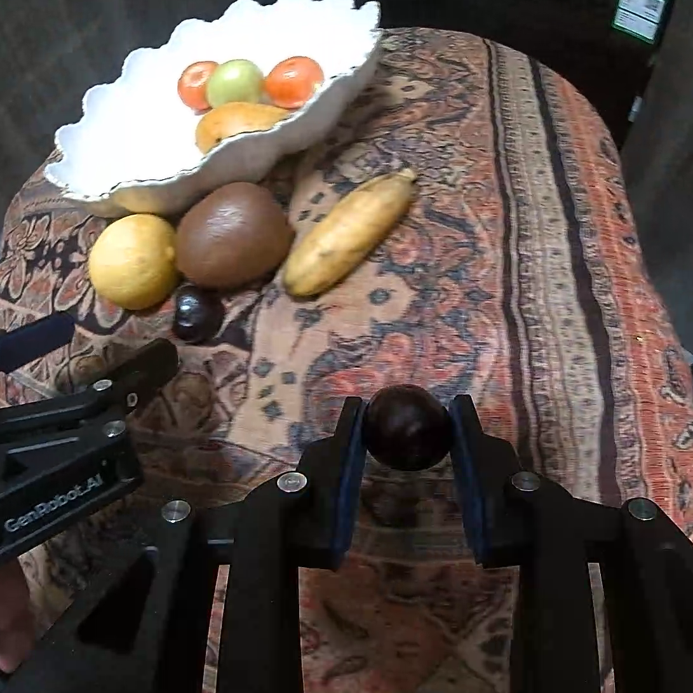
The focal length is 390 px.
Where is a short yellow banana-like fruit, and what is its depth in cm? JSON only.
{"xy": [363, 215], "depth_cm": 19.3}
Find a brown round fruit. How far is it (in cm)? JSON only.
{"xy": [236, 235], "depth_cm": 17.2}
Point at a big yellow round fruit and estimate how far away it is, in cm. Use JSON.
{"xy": [131, 264], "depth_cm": 16.5}
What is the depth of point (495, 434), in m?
0.16
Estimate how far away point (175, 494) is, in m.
0.13
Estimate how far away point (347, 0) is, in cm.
25.9
